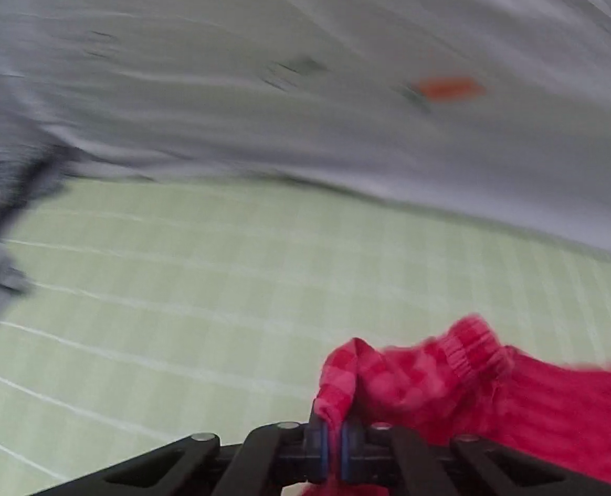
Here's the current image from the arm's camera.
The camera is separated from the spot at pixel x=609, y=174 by 31.9 cm.
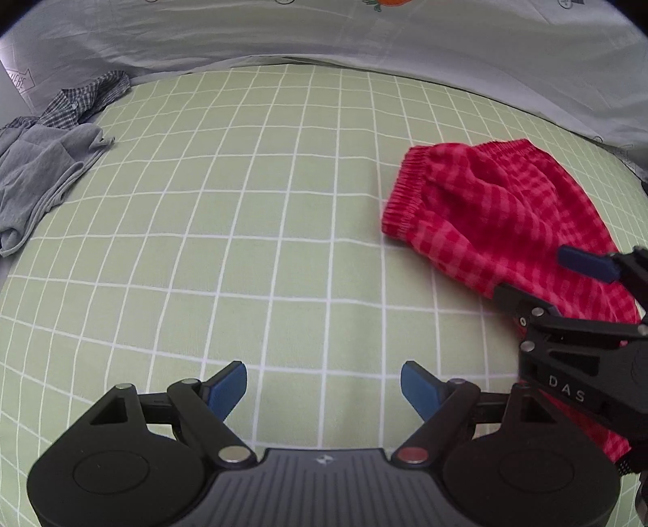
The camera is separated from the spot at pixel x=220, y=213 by 23.1 cm.
